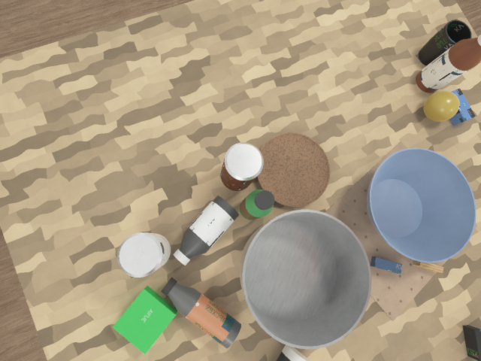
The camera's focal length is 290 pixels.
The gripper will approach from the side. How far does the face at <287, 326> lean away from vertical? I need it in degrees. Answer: approx. 5 deg
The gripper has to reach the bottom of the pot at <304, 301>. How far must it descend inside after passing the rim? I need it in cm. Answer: approx. 10.5 centimeters
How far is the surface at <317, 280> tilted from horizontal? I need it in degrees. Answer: approx. 0 deg
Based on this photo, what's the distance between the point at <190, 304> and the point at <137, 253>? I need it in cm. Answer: approx. 14.1 centimeters
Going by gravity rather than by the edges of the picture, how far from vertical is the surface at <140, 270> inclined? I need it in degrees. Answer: approx. 89 deg
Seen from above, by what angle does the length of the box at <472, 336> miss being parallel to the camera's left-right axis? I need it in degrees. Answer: approx. 88 deg
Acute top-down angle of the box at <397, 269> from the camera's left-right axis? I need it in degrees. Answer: approx. 15 deg
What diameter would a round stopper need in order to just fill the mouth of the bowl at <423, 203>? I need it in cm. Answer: approx. 21.0 centimeters
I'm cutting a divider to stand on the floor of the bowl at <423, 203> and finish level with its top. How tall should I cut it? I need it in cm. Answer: approx. 8.3 centimeters
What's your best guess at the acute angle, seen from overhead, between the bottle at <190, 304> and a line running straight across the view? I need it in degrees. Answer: approx. 36 deg
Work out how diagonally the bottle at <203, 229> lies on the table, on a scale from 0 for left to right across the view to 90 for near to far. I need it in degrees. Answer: approx. 49 deg
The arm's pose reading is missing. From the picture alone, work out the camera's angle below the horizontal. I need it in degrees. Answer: approx. 77 deg
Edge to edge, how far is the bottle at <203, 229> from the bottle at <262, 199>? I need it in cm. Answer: approx. 0.9 centimeters
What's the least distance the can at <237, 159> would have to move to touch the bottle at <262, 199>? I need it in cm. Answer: approx. 1.7 centimeters
